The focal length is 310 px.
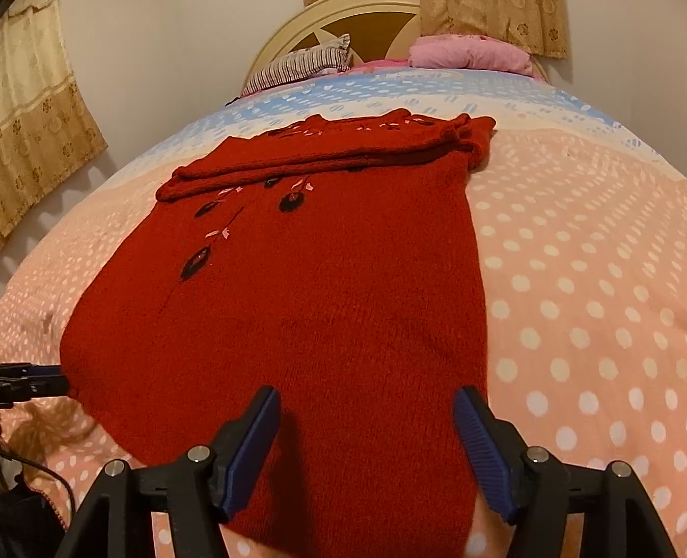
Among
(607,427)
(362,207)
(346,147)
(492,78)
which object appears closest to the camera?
(607,427)

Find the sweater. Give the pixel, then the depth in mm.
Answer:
[312, 305], 160 mm

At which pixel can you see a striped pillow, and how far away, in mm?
(307,63), 1462 mm

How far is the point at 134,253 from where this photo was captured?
267mm

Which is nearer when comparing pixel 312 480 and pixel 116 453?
pixel 312 480

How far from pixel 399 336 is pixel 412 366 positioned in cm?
1.6

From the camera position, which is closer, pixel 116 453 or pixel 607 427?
pixel 607 427

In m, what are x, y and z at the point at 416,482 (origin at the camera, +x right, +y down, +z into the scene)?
(0.025, 0.073, 0.094)

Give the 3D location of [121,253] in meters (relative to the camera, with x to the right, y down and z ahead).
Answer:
(-0.242, -0.034, 0.280)

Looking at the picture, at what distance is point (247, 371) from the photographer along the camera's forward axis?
5.58 inches

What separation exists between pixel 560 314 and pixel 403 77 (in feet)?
3.329

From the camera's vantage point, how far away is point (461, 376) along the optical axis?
0.383 ft

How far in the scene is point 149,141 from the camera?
177.0 centimetres

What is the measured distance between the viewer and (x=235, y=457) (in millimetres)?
71

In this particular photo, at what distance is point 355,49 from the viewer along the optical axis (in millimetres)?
1546

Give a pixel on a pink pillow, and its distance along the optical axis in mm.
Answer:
(470, 53), 1015 mm

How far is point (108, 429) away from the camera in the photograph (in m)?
0.138

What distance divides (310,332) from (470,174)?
19.6cm

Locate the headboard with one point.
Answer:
[363,15]

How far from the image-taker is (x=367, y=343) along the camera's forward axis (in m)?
0.137

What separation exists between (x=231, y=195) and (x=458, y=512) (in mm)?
308
